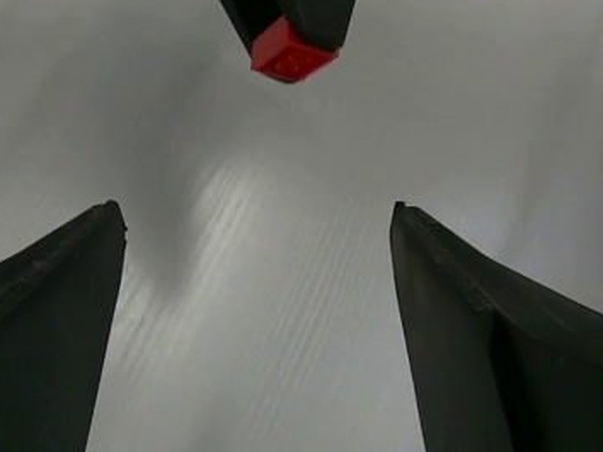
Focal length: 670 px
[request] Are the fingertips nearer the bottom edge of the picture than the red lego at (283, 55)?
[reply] Yes.
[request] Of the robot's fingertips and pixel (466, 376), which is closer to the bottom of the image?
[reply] Pixel (466, 376).
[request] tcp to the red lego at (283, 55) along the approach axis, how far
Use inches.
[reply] Roughly 2.1 in.
